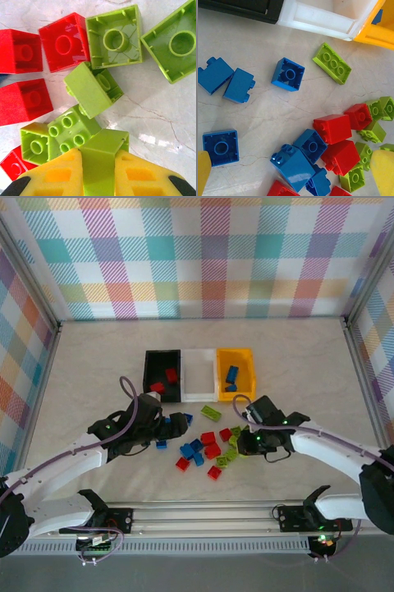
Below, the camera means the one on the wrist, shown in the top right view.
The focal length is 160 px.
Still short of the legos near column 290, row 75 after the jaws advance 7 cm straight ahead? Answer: yep
